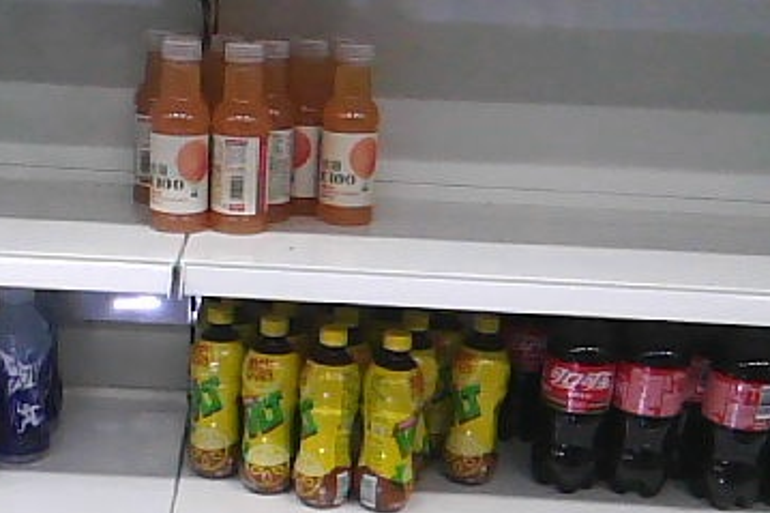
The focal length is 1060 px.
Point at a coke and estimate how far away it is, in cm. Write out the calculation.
Location: (582, 353)
Edges: (544, 402), (608, 409)
Span in the image = √((608 − 544)² + (409 − 402)²) = 64 px
Physical span ≈ 6.2 cm
Depth = focal length × physical span / span in the image = 1060 × 6.2 / 64 = 102.7 cm
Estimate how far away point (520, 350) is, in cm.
109.0
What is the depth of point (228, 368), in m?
1.194
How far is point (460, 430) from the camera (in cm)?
105.4
